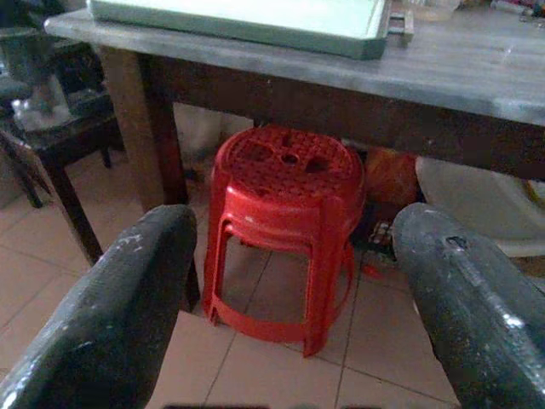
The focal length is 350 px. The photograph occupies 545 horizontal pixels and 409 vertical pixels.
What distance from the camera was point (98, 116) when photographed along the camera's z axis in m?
0.811

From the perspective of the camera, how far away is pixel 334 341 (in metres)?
0.881

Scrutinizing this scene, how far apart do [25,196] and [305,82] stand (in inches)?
47.30

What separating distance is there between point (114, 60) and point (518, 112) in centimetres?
45.5

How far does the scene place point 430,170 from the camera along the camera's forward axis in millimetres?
910

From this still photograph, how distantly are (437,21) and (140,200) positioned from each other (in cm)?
57.2

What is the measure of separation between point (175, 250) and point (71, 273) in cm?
108.8

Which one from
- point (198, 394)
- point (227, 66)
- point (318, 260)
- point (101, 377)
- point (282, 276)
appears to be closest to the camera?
point (101, 377)

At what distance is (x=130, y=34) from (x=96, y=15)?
2.72 inches

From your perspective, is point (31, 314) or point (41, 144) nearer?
point (41, 144)

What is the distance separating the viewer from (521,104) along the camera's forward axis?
1.008 ft

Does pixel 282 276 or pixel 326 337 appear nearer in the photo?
pixel 326 337

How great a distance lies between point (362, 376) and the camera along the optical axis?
2.706ft

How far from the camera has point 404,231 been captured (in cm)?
9.7

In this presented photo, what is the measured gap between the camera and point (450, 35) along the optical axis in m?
0.461

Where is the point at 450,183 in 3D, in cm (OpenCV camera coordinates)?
(44.8, -5.0, 88.3)

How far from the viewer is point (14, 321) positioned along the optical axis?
887 mm

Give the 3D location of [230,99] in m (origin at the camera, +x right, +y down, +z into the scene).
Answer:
(-0.056, -0.131, 0.438)

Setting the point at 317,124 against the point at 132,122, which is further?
the point at 132,122

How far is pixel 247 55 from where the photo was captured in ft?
1.184

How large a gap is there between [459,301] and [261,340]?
0.871 metres

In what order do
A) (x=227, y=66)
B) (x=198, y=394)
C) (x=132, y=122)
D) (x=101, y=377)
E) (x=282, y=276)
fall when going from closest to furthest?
(x=101, y=377) < (x=227, y=66) < (x=132, y=122) < (x=198, y=394) < (x=282, y=276)

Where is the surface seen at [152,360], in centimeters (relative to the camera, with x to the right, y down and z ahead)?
(-2.5, 3.2, 7.0)
